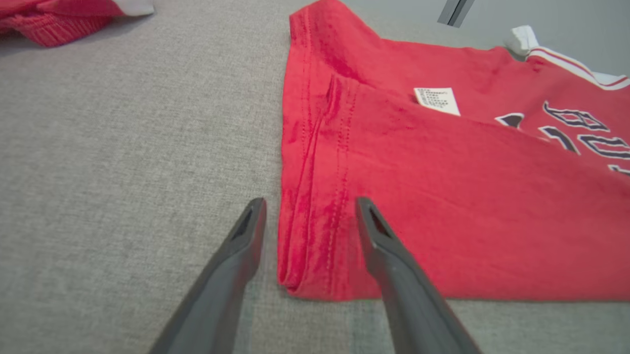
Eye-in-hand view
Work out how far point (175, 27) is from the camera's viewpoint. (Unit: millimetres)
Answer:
200
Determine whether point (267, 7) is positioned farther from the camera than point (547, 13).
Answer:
No
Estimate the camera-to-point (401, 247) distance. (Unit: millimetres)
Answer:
78
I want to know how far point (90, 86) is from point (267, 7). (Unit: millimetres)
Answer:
185
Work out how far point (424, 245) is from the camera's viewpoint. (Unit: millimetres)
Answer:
114
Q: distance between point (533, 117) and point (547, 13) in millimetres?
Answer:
646
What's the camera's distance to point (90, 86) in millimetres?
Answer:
146
